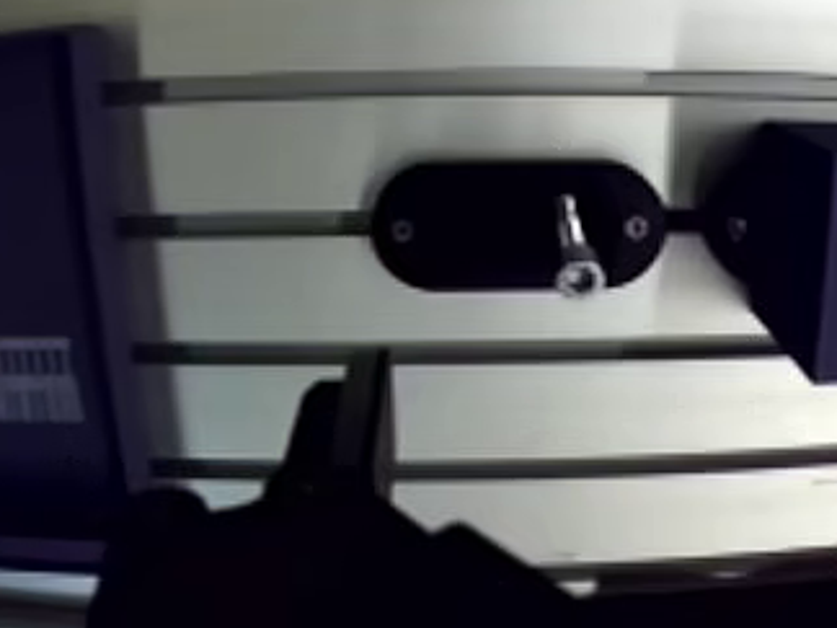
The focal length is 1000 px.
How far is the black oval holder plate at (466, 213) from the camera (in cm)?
35.3
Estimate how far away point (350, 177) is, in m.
0.351
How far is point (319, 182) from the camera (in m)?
0.351
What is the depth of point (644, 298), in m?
0.366
